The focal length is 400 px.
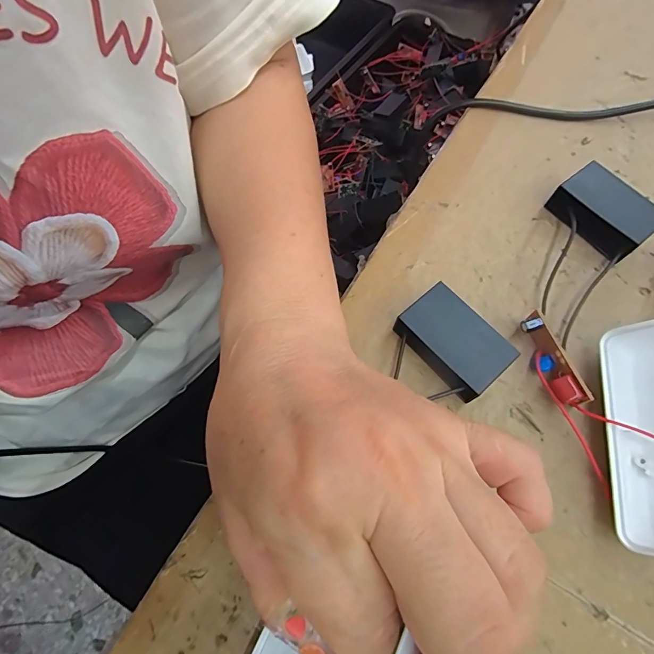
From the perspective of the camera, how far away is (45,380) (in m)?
0.230

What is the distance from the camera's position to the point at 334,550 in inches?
3.71

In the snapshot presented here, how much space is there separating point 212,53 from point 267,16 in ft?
0.105

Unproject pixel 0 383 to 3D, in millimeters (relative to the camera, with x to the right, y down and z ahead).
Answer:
(-177, 31, 218)

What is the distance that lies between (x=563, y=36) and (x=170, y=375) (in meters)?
0.376

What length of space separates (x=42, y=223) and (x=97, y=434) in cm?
20.6

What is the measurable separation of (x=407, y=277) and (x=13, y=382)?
0.222 m

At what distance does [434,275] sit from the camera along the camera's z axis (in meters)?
0.212

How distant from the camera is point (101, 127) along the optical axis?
16.5 cm

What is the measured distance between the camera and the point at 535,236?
220 mm

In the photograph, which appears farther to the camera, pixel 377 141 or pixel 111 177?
pixel 377 141

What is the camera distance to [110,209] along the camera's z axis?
7.20 inches

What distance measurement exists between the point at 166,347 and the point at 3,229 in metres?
0.132

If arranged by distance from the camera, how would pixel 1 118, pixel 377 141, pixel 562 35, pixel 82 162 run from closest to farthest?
1. pixel 1 118
2. pixel 82 162
3. pixel 562 35
4. pixel 377 141

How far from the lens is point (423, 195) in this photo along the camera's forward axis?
23.0 centimetres

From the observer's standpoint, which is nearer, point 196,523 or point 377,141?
point 196,523

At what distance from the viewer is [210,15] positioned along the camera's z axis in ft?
0.604

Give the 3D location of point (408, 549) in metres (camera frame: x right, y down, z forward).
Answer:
(0.018, 0.050, 0.091)

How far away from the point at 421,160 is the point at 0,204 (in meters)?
0.538

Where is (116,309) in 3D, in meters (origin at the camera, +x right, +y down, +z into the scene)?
(-0.133, -0.011, 0.255)

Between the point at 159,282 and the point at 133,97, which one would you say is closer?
the point at 133,97

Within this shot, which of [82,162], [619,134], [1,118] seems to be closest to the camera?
[1,118]

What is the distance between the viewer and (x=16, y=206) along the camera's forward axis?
6.37 inches
